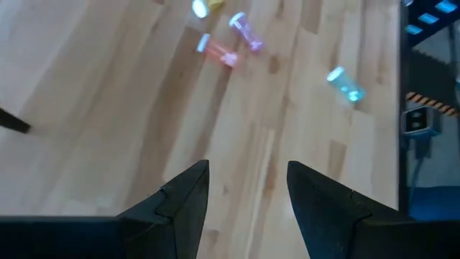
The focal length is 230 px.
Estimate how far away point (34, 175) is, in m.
0.256
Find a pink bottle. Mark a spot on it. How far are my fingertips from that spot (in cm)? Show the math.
Where the fingertips would meet: pixel (253, 172), depth ≈ 11.0 cm
Pink bottle: pixel (238, 24), depth ≈ 36.7 cm
Forward = object depth − fingertip depth = 36.7 − 11.0 = 25.7 cm
Right of the fingertips ≈ 0.2 cm
Down from the fingertips ≈ -18.9 cm
Straight-line distance = √(forward² + right² + down²) = √(25.7² + 0.2² + (-18.9)²) = 31.9 cm
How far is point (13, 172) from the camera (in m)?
0.251
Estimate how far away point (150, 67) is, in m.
0.323
